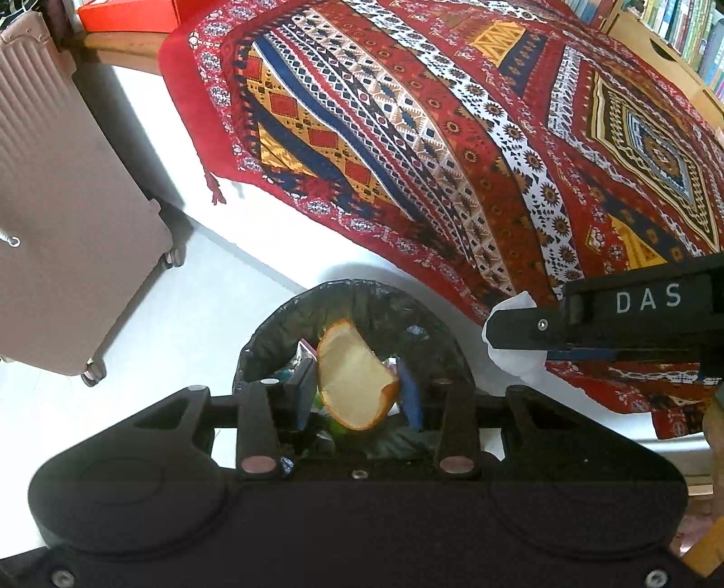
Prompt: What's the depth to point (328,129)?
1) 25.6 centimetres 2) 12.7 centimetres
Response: 1)

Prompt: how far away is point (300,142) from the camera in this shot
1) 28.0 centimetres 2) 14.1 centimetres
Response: 1)

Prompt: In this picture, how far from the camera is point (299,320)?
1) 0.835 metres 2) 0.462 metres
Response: 2)

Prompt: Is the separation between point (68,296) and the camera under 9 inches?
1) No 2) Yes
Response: 1)

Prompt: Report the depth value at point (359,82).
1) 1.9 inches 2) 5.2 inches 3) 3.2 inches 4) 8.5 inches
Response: 4)

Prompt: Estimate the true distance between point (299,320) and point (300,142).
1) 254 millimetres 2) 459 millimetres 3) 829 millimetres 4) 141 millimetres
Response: 1)

